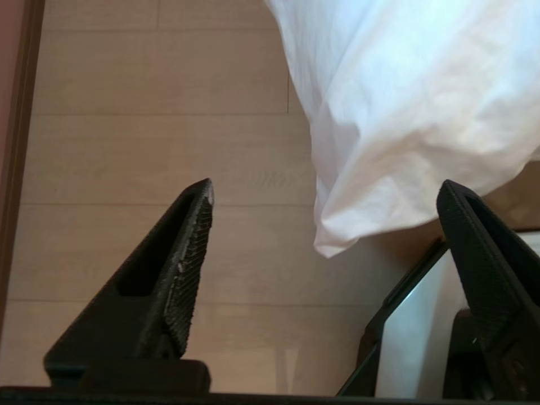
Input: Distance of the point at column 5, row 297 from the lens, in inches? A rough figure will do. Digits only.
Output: 30
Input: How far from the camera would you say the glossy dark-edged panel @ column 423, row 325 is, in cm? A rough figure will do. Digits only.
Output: 47
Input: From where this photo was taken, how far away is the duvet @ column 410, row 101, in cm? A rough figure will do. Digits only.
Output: 26
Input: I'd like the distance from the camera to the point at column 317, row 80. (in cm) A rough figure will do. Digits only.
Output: 34
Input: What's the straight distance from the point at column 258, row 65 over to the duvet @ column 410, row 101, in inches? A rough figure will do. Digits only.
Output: 23
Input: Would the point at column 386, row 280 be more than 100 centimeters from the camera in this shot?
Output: No.
